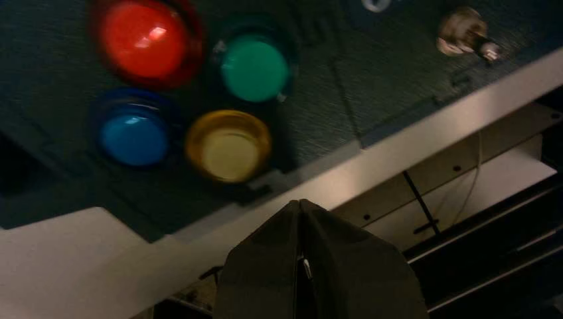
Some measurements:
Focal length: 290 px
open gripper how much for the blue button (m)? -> ~0.023m.
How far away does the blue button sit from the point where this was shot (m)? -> ~0.099m.
